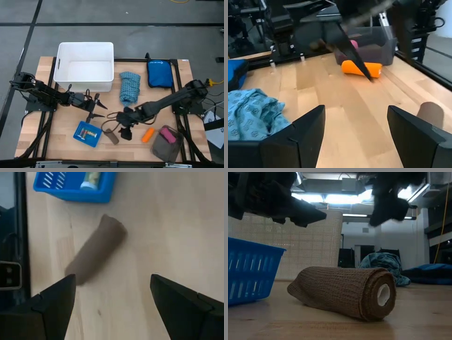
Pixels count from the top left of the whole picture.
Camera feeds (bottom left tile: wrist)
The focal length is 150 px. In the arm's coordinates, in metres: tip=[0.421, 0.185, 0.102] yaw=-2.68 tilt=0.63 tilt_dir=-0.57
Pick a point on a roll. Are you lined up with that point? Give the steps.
Roll: pixel (97, 248)
Spot straight below the gripper: (136, 281)
Error right in the picture ≈ -0.054 m
Error up in the picture ≈ 0.047 m
Picture right, in the arm's axes = (cos(yaw), sin(yaw)) = (cos(-2.68), sin(-2.68)) = (-0.895, -0.445)
Picture up, in the arm's axes = (-sin(yaw), cos(yaw)) = (0.445, -0.895)
Move = error right × picture right + error up × picture up = -0.054 × (-0.895, -0.445) + 0.047 × (0.445, -0.895) = (0.069, -0.018) m
New position = tip + move = (0.421, 0.185) + (0.069, -0.018) = (0.490, 0.167) m
Length of the move = √(0.069² + (-0.018)²) = 0.071 m
Lined up (within 0.02 m)? 0.071 ≥ 0.02, so no
